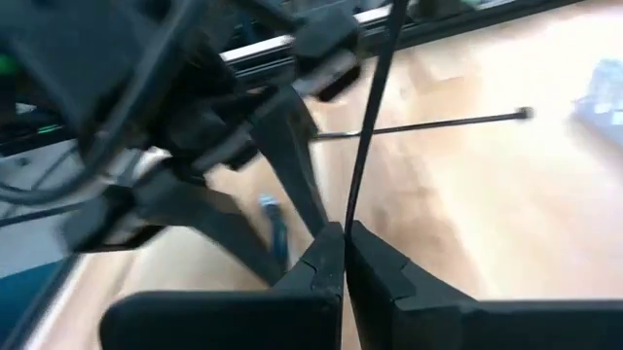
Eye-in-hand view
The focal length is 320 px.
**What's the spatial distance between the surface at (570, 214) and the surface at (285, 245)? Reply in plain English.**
Between the surface at (570, 214) and the surface at (285, 245), the distance is 0.161m.

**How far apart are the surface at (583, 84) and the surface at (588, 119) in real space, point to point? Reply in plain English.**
Taking depth into account, the surface at (583, 84) and the surface at (588, 119) are 0.052m apart.

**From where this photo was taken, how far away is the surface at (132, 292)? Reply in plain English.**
The distance from the camera to the surface at (132, 292) is 0.207m.

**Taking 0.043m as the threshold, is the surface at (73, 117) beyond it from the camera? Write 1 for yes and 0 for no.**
1

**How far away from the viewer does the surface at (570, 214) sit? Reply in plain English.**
From the lens, the surface at (570, 214) is about 0.167m away.

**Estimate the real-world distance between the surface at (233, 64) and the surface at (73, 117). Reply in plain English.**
The segment joining the surface at (233, 64) and the surface at (73, 117) has a length of 0.346m.

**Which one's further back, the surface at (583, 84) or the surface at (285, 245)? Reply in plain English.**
Of the surface at (583, 84) and the surface at (285, 245), the more remote from the camera is the surface at (583, 84).

